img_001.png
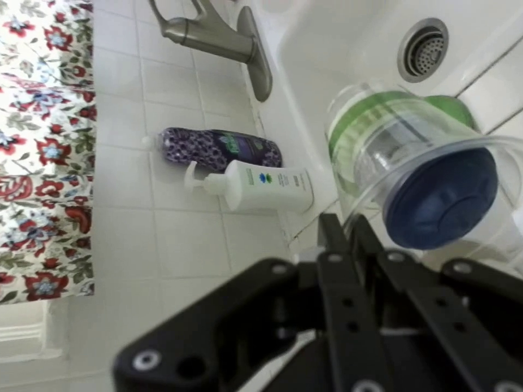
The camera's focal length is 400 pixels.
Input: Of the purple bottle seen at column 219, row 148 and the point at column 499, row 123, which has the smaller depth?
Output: point at column 499, row 123
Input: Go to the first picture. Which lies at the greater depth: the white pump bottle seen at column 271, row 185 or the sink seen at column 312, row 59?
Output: sink
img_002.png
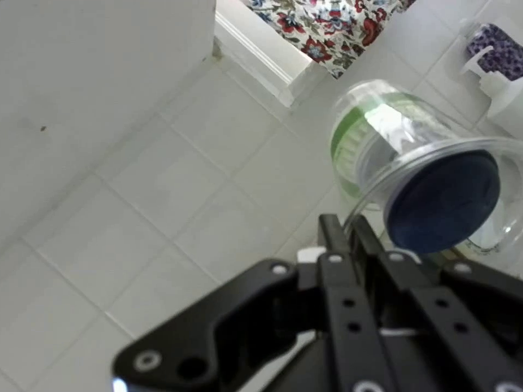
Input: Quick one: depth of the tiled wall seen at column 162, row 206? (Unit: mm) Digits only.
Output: 511
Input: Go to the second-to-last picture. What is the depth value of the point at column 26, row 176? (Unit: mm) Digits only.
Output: 459
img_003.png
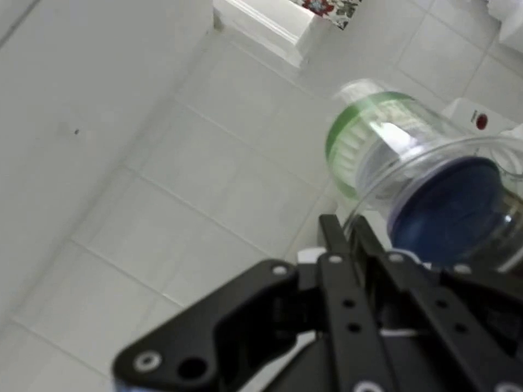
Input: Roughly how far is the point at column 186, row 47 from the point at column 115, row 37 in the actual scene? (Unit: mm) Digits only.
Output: 178
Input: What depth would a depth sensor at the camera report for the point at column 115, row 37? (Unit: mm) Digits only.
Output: 348
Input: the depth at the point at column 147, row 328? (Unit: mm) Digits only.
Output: 490
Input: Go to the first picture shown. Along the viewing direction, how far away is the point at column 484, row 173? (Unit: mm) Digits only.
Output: 161
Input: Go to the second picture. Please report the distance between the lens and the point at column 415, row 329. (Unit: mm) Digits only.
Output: 97
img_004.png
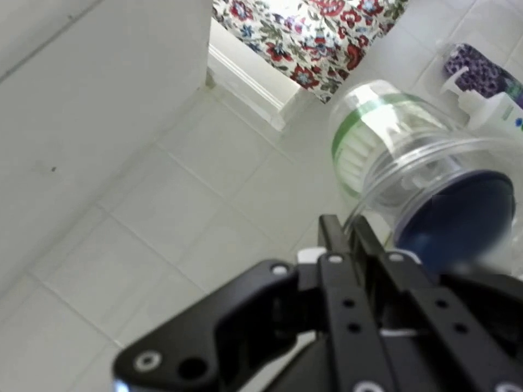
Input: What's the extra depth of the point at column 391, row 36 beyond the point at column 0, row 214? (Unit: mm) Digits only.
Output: 344
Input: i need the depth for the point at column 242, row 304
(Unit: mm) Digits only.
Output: 103
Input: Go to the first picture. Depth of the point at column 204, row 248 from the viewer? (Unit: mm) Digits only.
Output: 624
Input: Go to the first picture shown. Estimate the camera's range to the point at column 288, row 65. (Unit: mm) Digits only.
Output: 788
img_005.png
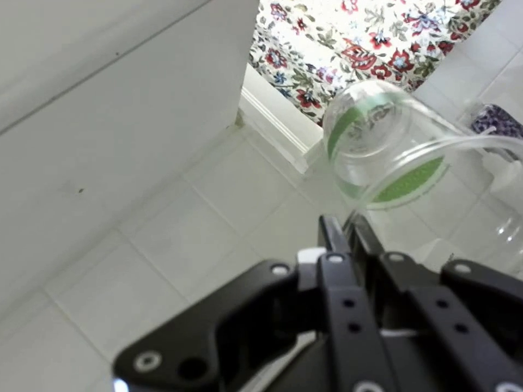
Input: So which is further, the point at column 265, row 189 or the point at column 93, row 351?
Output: point at column 265, row 189
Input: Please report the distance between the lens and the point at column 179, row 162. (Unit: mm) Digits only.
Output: 546
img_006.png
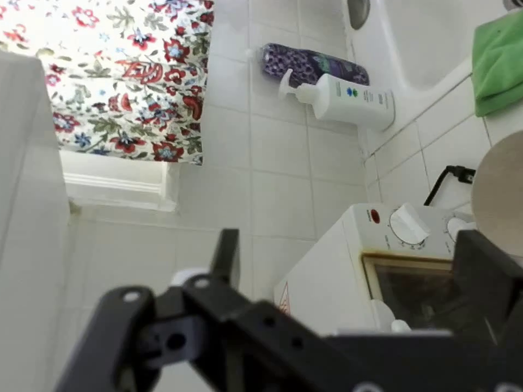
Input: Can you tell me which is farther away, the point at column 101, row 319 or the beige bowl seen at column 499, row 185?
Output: beige bowl seen at column 499, row 185
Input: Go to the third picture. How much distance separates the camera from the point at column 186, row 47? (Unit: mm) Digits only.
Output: 516
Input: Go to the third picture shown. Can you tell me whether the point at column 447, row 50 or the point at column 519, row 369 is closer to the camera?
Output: point at column 519, row 369
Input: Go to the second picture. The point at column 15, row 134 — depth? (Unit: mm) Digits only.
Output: 333
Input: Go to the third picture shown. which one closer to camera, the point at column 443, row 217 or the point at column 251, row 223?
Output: point at column 443, row 217
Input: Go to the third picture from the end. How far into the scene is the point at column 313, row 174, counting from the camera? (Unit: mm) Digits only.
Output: 597
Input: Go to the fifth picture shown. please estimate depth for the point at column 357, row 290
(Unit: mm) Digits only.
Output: 102
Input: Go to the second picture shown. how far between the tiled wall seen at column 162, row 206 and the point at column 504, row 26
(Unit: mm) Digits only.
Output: 667
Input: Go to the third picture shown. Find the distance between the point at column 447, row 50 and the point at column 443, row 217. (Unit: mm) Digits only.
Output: 544
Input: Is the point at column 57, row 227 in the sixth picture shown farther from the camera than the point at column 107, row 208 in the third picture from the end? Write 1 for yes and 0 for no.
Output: 0
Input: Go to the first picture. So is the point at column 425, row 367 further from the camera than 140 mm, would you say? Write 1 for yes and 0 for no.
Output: 0
